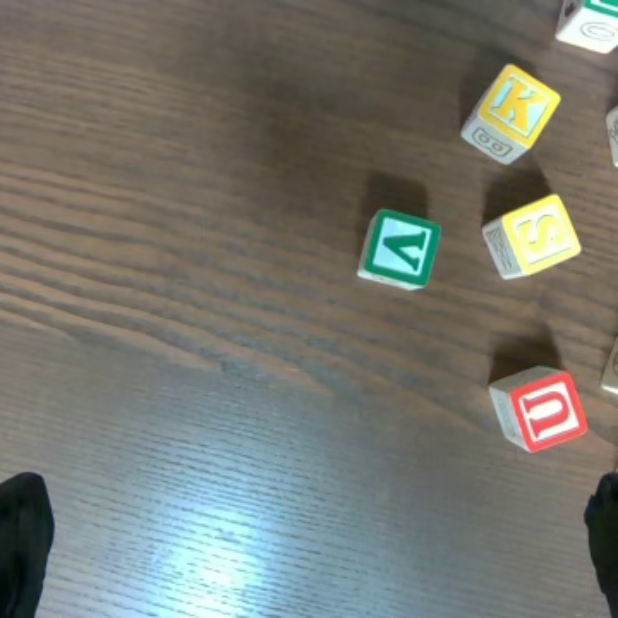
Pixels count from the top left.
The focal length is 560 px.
**If I want the fingers aimed exactly at the yellow block at (519,105), how do I shift them without going forward?
[a] 9.6 centimeters to the right, 4.4 centimeters up
[b] 9.6 centimeters to the right, 4.4 centimeters down
[c] 9.6 centimeters to the left, 4.4 centimeters down
[d] 9.6 centimeters to the left, 4.4 centimeters up**
[a] 9.6 centimeters to the right, 4.4 centimeters up

**From the tips of the fingers, how far is it to the green-edged wooden cube at (404,237)?
[a] 34.4 centimeters
[b] 18.0 centimeters
[c] 9.4 centimeters
[d] 65.6 centimeters**
[b] 18.0 centimeters

**Tell me the distance from the viewpoint to the yellow block at (519,105).
[a] 26.0 centimeters
[b] 9.4 centimeters
[c] 15.7 centimeters
[d] 43.2 centimeters**
[a] 26.0 centimeters

